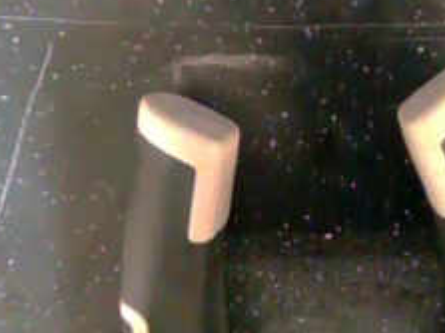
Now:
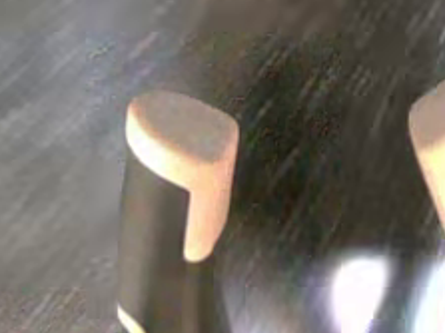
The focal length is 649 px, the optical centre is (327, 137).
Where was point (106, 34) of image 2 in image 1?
out of view
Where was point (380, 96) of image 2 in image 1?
[249, 314]
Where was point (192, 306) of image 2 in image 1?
moved
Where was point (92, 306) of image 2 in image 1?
out of view
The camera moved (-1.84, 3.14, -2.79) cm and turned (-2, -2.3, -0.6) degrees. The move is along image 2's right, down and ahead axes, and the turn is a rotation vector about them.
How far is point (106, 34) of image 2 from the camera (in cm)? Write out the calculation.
Same point in image 1: out of view, so can't triangulate
Depth ≈ 12.7 cm
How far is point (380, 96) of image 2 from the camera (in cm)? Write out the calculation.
Same point in image 1: (249, 314)
Lens distortion: small
Without the rotation = (249, 314) rotated by (2, 2.3, 0.6) degrees = (274, 289)
Shift in y = 289 − 96 = 193 px
Pixels from centre = 289 − 137 = 152 px
Depth = (focal length × move down − pixels from centre × move ahead) ÷ shift = (649 × 3.14 − 152 × (-2.79)) ÷ 193 = (2037.86 − (-424.08)) ÷ 193 = 2461.94 ÷ 193 = 12.8 cm
